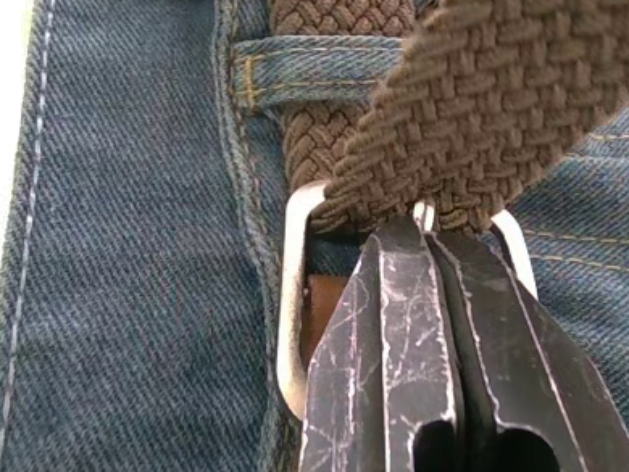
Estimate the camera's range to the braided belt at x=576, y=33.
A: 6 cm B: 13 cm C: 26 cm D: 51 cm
A
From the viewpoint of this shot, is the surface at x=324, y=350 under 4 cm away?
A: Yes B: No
B
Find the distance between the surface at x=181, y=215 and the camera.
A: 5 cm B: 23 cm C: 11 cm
C
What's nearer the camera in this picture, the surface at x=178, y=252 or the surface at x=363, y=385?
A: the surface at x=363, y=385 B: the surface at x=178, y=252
A
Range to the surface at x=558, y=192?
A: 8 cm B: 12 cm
B
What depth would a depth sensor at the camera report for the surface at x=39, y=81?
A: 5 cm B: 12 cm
B
